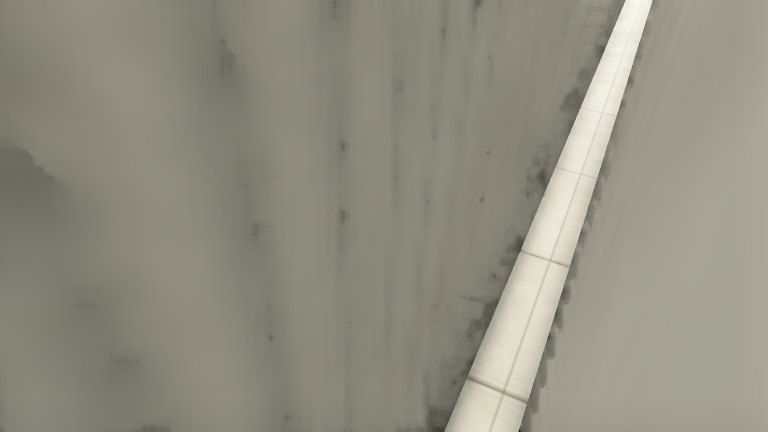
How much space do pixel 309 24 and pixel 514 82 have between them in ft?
1.133

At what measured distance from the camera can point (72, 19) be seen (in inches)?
3.36

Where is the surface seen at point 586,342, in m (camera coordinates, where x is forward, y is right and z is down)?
(0.229, 0.085, 0.053)

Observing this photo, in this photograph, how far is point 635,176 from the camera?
0.260 metres

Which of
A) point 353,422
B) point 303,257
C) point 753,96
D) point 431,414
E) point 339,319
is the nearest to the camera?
point 753,96

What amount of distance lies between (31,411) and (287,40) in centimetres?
9.9

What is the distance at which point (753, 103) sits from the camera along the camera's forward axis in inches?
3.42

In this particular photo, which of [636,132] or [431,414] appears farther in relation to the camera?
[431,414]

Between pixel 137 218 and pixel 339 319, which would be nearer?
pixel 137 218

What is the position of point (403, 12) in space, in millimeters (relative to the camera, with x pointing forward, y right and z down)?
(203, 7, -75)

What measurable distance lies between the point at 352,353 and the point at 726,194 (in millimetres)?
214

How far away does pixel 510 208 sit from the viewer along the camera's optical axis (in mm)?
721

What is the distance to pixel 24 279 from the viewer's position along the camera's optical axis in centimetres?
9.2

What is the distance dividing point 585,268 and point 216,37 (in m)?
0.390

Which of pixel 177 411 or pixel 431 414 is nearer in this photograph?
pixel 177 411

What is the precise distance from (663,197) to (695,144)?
0.083ft

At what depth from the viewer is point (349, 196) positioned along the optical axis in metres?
0.209

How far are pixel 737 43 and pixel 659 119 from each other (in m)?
0.126

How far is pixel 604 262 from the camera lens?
0.898ft

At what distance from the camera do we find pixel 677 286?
9.7 centimetres

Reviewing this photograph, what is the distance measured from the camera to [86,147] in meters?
0.095

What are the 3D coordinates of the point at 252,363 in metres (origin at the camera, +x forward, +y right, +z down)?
(0.177, -0.043, 0.048)

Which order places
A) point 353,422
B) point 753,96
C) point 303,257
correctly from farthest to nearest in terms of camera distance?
point 353,422
point 303,257
point 753,96
